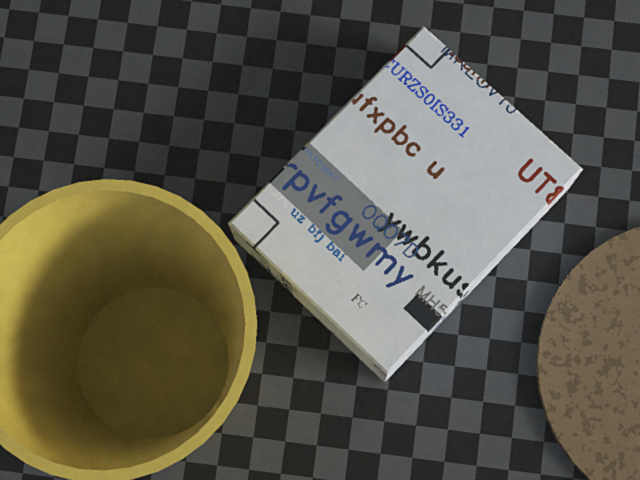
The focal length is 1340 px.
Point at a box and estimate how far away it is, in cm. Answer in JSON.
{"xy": [404, 202], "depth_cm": 41.2}
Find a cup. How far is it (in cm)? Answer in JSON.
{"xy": [118, 330], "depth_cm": 43.1}
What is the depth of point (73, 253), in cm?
38.4
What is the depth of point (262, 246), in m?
0.410
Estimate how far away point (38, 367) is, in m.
0.393
